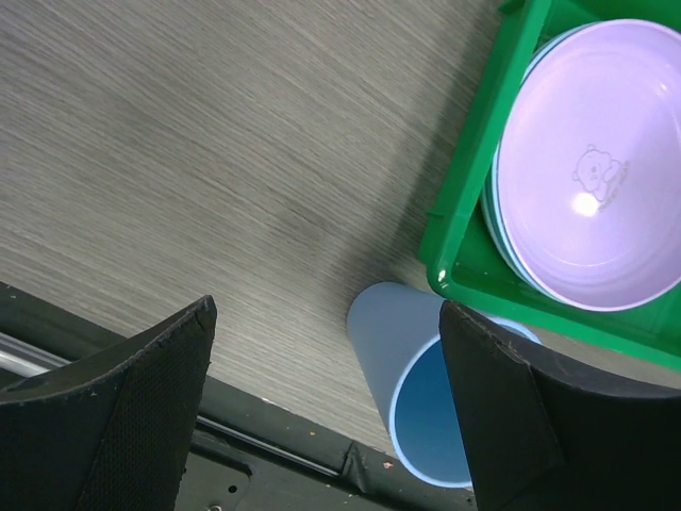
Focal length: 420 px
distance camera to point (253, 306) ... 0.292 meters
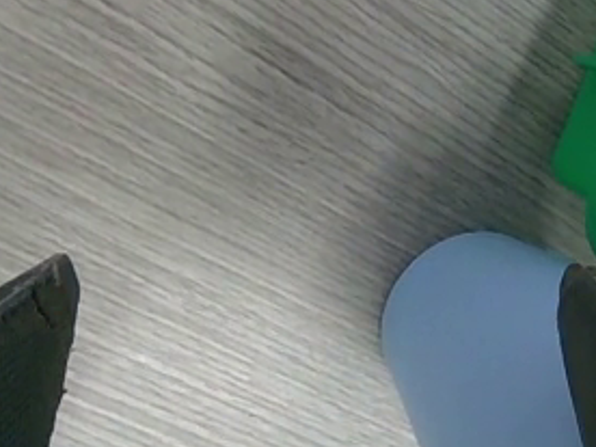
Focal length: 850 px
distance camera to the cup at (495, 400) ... 0.177 meters
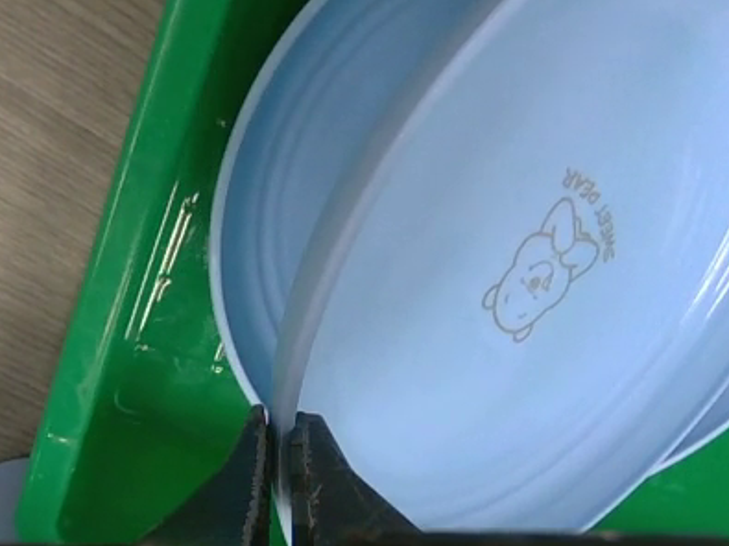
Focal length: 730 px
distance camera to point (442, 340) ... 0.197 meters
